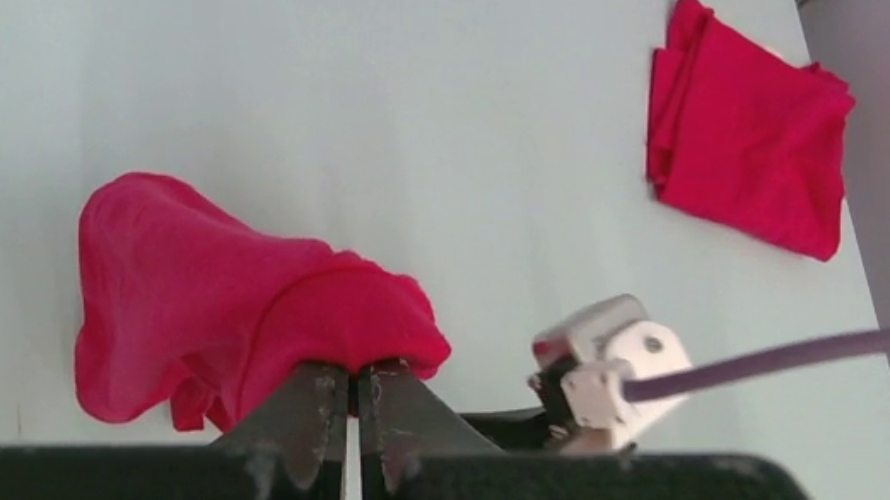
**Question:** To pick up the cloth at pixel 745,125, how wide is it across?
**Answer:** 22.0 cm

